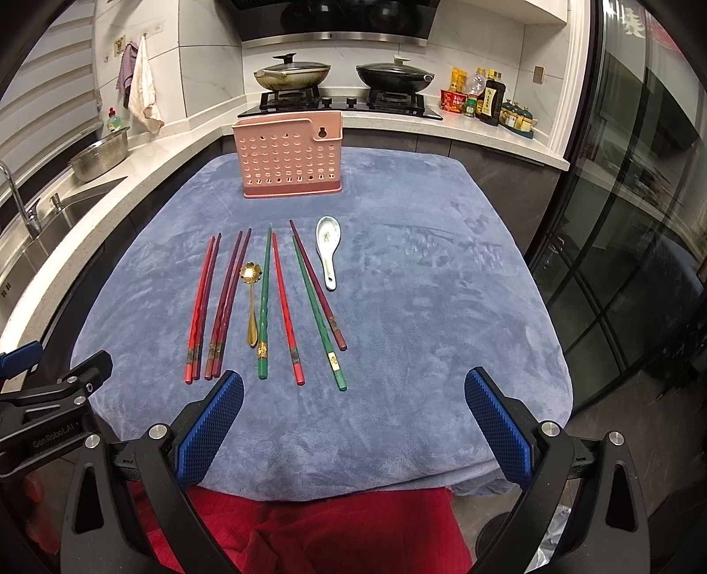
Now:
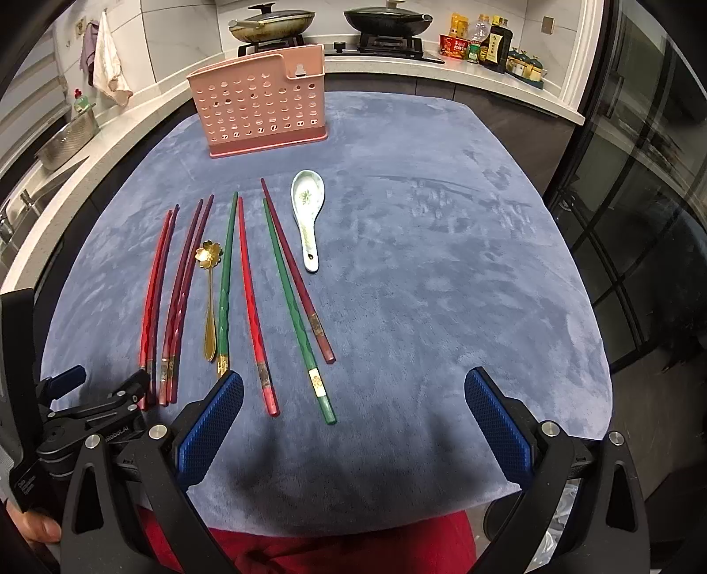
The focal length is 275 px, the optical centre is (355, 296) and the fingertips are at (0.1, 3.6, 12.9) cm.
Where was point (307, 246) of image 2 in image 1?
[327, 272]
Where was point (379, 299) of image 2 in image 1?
[379, 310]
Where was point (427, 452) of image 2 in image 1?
[412, 415]
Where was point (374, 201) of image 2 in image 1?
[377, 243]
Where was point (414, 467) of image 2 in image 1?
[403, 424]
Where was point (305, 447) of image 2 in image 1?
[323, 406]
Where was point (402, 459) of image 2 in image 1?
[394, 418]
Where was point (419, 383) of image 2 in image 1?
[406, 367]
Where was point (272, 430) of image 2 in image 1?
[299, 394]
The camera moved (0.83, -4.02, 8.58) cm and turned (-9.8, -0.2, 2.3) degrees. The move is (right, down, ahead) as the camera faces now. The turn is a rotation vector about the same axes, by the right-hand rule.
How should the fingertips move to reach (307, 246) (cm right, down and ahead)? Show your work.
Same point in image 1: (327, 272)
Lens distortion: small
Without the rotation = (327, 272) rotated by (9.8, 0.2, -2.3) degrees = (325, 225)
Parallax in y = 225 - 246 = -21 px
Pixels from centre = 225 - 296 = -71 px
Depth = (focal length * move down - pixels from centre * move ahead) / parallax = (275 * (-4.02) - (-71) * 8.58) / (-21) = (-1105.5 - (-609.18)) / (-21) = -496.32 / (-21) = 23.6 cm
Right of the camera: about -4.2 cm
Down from the camera: about -4.4 cm
Offset = (right, down, depth) - fingertips = (-4.2, -4.4, 23.6) - (0.1, 3.6, 12.9) = (-4.3, -8.0, 10.7) cm
Would closing now pinch that exact spot? no
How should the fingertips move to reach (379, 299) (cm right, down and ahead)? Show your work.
Same point in image 1: (379, 310)
Lens distortion: small
Without the rotation = (379, 310) rotated by (9.8, 0.2, -2.3) degrees = (380, 262)
Parallax in y = 262 - 299 = -37 px
Pixels from centre = 262 - 296 = -34 px
Depth = (focal length * move down - pixels from centre * move ahead) / parallax = (275 * (-4.02) - (-34) * 8.58) / (-37) = (-1105.5 - (-291.72)) / (-37) = -813.78 / (-37) = 22.0 cm
Right of the camera = (x - centre x) * depth / focal length = (379 - 355) * 22.0 / 275 = 1.9 cm
Down from the camera = (y - centre y) * depth / focal length = (299 - 296) * 22.0 / 275 = 0.2 cm
Offset = (right, down, depth) - fingertips = (1.9, 0.2, 22.0) - (0.1, 3.6, 12.9) = (1.8, -3.4, 9.1) cm
Would closing now pinch that exact spot? no
